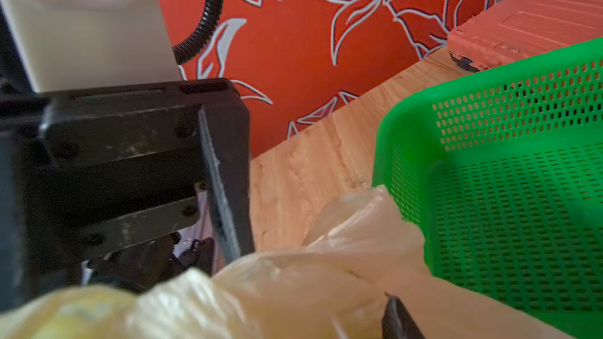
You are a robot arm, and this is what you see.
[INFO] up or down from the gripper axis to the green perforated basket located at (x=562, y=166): Down
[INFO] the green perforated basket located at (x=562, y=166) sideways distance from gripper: Right by 0.256 m
